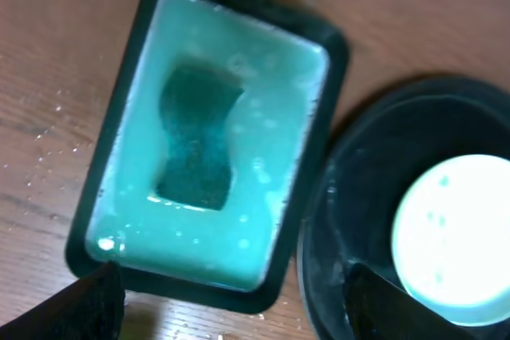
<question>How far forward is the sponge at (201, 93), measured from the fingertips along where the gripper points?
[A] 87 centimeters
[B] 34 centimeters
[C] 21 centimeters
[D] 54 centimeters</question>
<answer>[C]</answer>
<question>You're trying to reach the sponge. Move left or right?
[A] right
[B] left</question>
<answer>[B]</answer>
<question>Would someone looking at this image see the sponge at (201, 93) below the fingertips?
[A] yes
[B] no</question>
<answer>[B]</answer>
